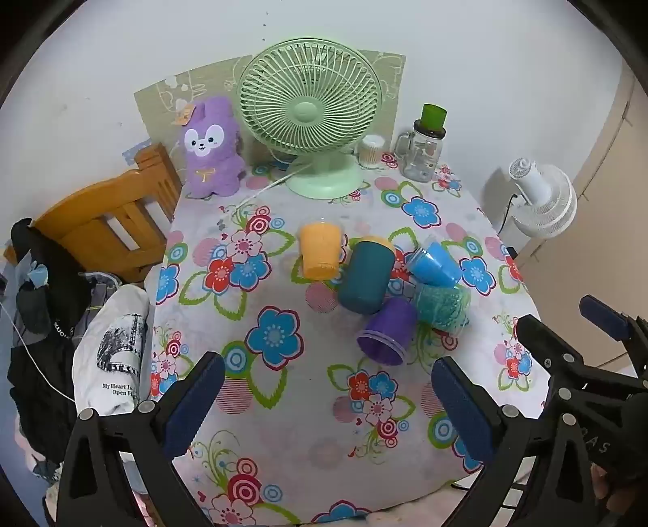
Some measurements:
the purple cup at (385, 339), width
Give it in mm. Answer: Approx. 59mm
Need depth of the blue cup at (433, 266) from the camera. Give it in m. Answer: Approx. 0.355m
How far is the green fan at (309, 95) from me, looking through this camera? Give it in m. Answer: Approx. 0.268m
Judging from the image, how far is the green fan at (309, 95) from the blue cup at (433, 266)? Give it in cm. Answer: Approx. 30.5cm
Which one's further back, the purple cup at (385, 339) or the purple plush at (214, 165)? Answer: The purple plush
